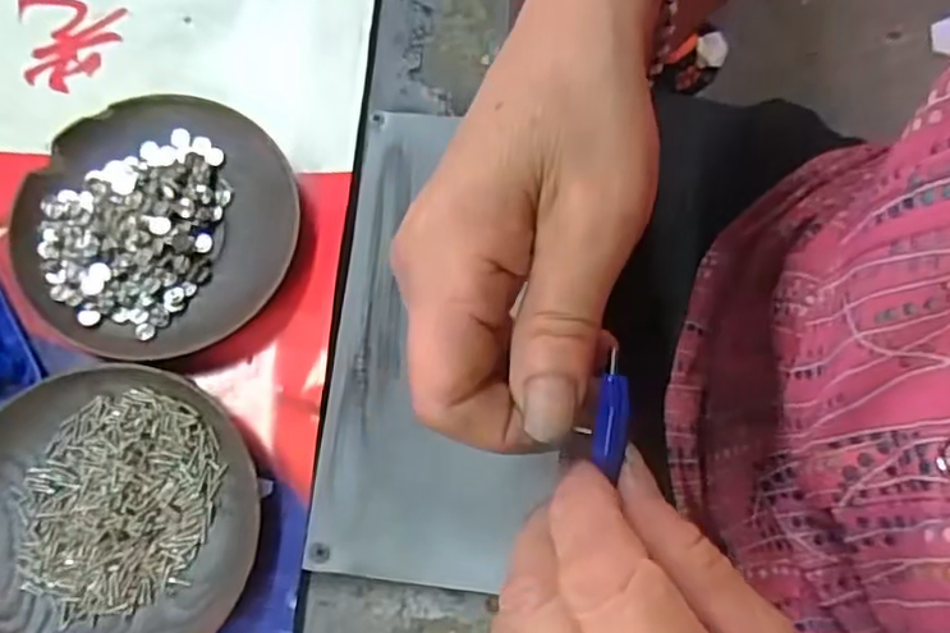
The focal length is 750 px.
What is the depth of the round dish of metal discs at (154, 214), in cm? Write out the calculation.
Edge pixels: (7, 229), (300, 229)
Real size ≈ 12.3 cm
Size in the image = 300 − 7 = 293 px
Distance from the camera = focal length × real size ÷ size in the image = 750 × 12.3 ÷ 293 = 31.5 cm
